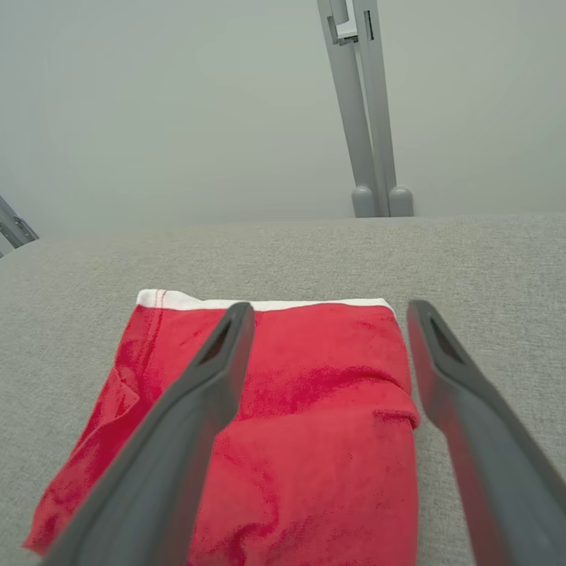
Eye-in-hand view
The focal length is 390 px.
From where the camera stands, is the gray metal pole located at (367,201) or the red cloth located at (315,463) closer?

The red cloth

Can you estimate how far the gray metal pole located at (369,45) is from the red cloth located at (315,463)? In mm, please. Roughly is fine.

553 millimetres

